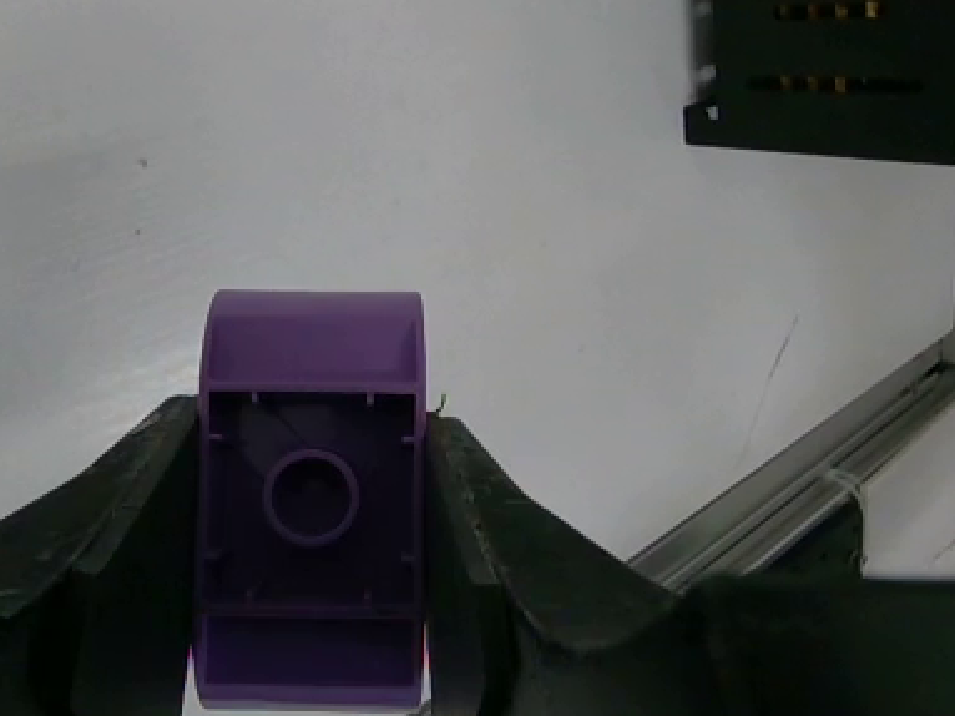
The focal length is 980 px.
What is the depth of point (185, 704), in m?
0.380
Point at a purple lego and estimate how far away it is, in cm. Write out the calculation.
Position in the image: (310, 535)
Opposite edges: (308, 704), (315, 295)
Size in pixels = sqrt((315 - 308)^2 + (704 - 295)^2) = 409 px
Real size ≈ 5.8 cm
Distance from the camera = focal length * real size / size in pixels = 980 * 5.8 / 409 = 13.9 cm
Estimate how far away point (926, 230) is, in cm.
66.9
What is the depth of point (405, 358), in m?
0.141
